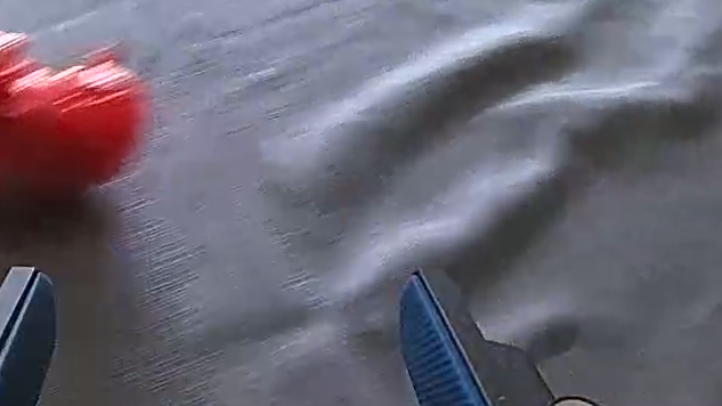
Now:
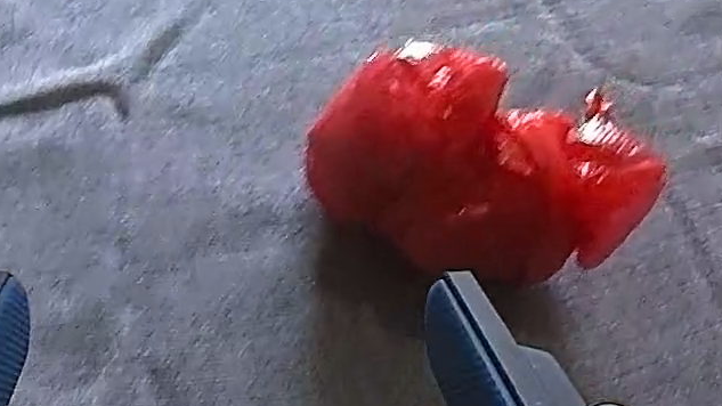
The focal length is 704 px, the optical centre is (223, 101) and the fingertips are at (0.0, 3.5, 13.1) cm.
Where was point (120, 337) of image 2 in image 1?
out of view
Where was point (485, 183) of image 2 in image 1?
[7, 131]
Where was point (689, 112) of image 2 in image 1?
[245, 55]
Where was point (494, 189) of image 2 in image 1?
[14, 135]
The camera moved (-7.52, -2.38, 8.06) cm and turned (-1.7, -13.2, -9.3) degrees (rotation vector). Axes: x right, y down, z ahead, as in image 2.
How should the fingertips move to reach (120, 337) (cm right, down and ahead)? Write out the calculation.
In image 1: out of view, so can't triangulate
Depth: about 17.3 cm
Right of the camera: about -2.7 cm
Down from the camera: about 6.1 cm
From the fingertips = (right, down, depth) - fingertips = (-2.7, 6.1, 17.3) - (0.0, 3.5, 13.1) = (-2.7, 2.6, 4.2) cm
Between the fingers? no
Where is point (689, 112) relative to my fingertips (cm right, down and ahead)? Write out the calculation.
In image 1: (245, 55)
Lens distortion: too large to triangulate
Depth: about 19.3 cm
Right of the camera: about 15.2 cm
Down from the camera: about 0.3 cm
From the fingertips = (right, down, depth) - fingertips = (15.2, 0.3, 19.3) - (0.0, 3.5, 13.1) = (15.2, -3.2, 6.2) cm
Between the fingers? no
